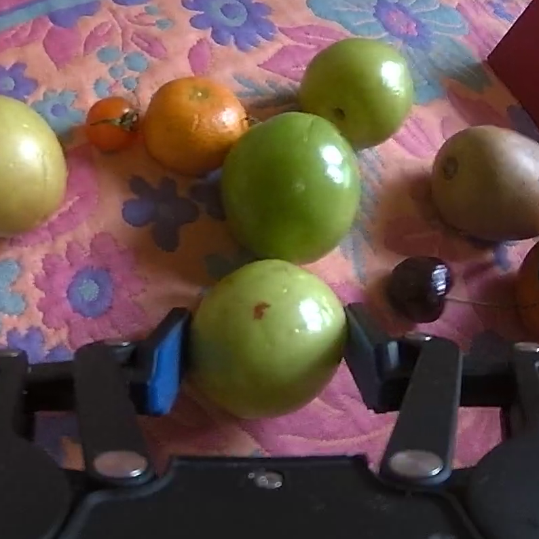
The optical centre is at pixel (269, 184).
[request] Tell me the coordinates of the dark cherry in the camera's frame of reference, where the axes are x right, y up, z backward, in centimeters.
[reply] (5.9, -3.5, -18.6)
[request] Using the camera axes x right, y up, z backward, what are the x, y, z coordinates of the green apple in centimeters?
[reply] (0.0, -3.4, -12.4)
